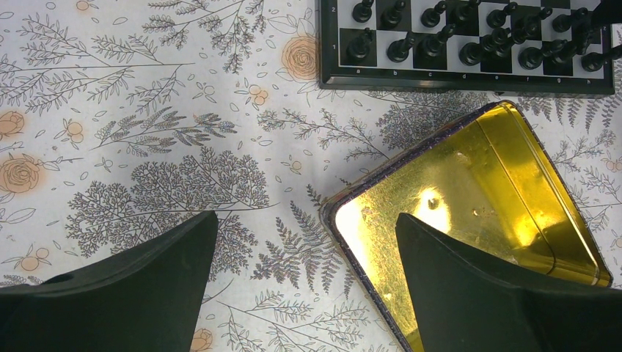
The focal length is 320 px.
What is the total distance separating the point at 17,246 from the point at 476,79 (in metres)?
0.391

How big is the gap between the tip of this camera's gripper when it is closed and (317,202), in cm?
11.8

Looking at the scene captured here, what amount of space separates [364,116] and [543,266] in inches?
8.08

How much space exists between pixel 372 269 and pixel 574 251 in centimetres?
16.9

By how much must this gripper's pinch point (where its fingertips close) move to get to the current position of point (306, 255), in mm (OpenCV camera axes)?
(-3, 45, 115)

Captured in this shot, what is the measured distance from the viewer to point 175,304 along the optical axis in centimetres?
10.3

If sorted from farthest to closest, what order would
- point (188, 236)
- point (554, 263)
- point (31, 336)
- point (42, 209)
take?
point (554, 263) > point (42, 209) > point (188, 236) > point (31, 336)

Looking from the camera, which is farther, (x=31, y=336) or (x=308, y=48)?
(x=308, y=48)

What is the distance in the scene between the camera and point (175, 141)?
0.252 metres

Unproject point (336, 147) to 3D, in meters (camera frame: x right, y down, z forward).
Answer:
(0.020, -0.027, 0.271)

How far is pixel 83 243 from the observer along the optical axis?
24.0 centimetres

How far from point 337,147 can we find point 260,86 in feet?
0.272

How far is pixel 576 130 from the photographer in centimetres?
30.6

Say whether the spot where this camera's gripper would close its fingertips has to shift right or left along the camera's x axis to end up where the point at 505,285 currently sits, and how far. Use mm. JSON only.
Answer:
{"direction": "right", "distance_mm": 44}

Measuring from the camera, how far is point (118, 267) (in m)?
0.082

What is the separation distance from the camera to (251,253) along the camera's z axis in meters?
0.258

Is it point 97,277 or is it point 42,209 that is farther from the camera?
point 42,209

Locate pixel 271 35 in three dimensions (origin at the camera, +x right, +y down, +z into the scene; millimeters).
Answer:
(-35, -122, 267)

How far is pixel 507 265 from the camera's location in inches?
3.34

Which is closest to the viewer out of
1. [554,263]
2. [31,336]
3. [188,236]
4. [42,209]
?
[31,336]

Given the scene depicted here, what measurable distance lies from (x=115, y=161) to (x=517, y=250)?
13.98 inches

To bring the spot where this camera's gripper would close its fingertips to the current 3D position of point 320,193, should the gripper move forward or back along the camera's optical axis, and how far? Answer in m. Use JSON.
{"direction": "forward", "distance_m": 0.119}

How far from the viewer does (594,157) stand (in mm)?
308

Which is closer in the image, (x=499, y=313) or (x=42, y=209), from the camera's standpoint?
(x=499, y=313)

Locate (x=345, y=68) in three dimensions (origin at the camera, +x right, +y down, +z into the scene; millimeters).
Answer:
(27, -91, 257)

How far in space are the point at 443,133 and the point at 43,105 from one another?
0.303 meters

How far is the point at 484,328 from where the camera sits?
0.245 ft
